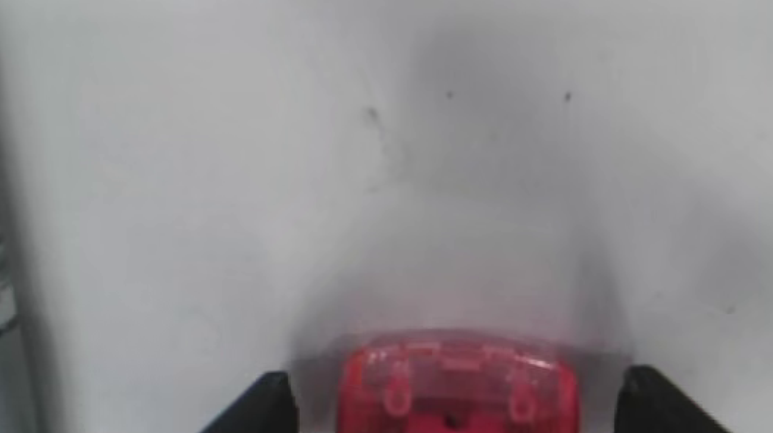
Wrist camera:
Operator: fingers to the red pencil sharpener near column 460, row 427 how far
Robot: Distance from the fingertips to the red pencil sharpener near column 460, row 427: 1.3 cm.
